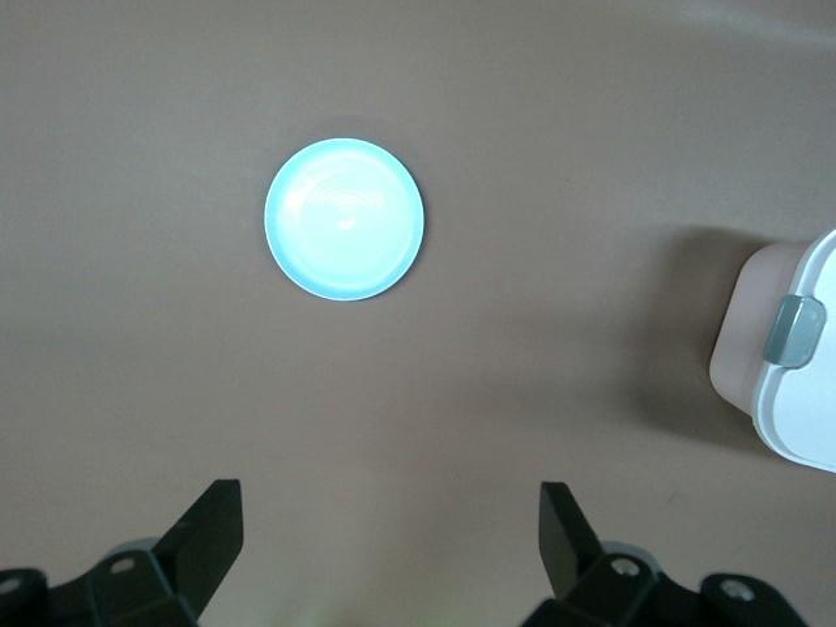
[request] Can you tell whether the round light blue plate is broader than 10 cm?
[reply] Yes
[request] ok so the round light blue plate and the white box, which one is further away from the camera in this shot
Reply in plain English.
[reply] The round light blue plate, I'd say.
